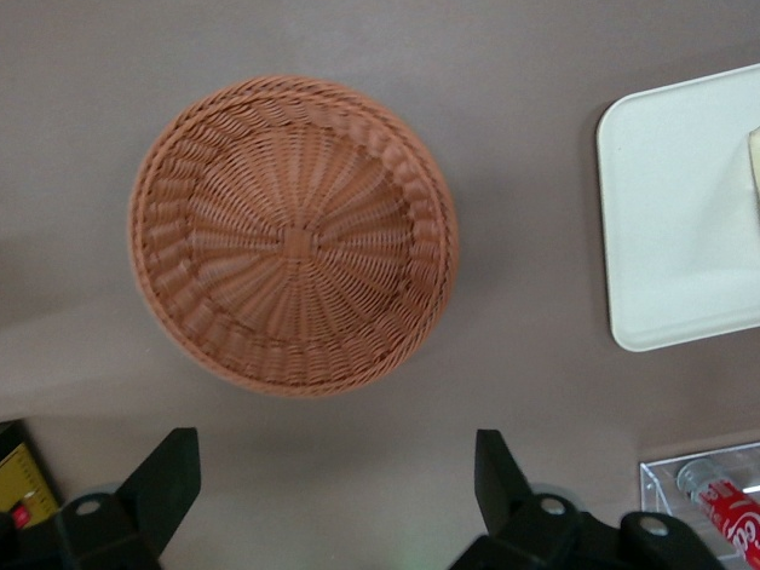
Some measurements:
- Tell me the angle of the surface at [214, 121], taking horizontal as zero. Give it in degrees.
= 57
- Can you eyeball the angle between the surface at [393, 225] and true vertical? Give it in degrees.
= 84
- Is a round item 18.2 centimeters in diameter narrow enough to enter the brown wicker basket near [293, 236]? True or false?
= true
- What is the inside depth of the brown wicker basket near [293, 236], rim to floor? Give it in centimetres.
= 4.8
